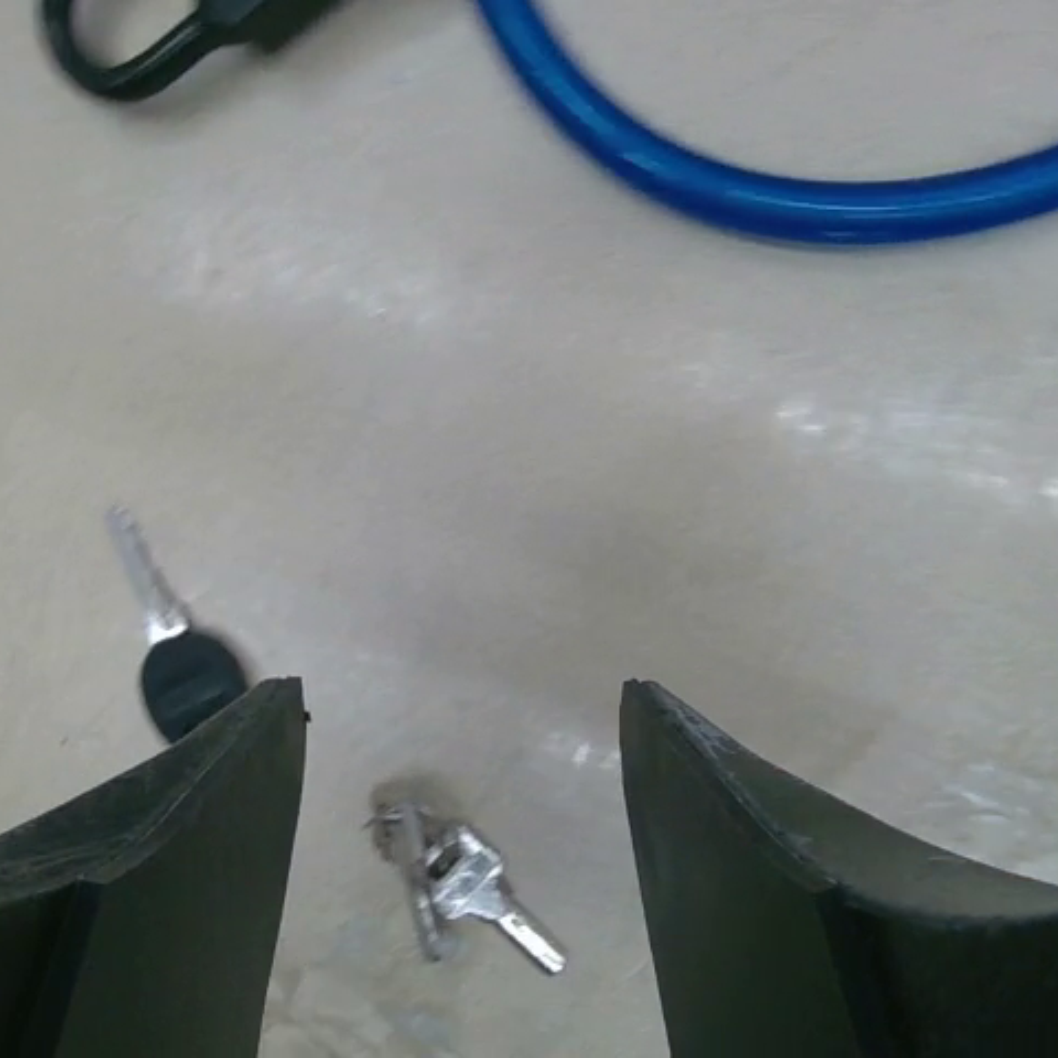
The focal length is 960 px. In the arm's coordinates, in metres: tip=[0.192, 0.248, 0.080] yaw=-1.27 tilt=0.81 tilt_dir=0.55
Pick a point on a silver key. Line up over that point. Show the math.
Silver key: at (166, 618)
Going straight down, the gripper lands at: (541, 650)
Gap right in the picture ≈ -0.092 m
Gap up in the picture ≈ 0.004 m
Picture right, in the arm's axes = (cos(yaw), sin(yaw)) = (cos(-1.27), sin(-1.27)) = (0.296, -0.955)
Picture up, in the arm's axes = (-sin(yaw), cos(yaw)) = (0.955, 0.296)
Move = gap right × picture right + gap up × picture up = -0.092 × (0.296, -0.955) + 0.004 × (0.955, 0.296) = (-0.023, 0.089) m
New position = tip + move = (0.192, 0.248) + (-0.023, 0.089) = (0.169, 0.337) m
Distance to move = √((-0.023)² + 0.089²) = 0.092 m
Lined up before the move (within 0.02 m)? 0.092 ≥ 0.02, so no
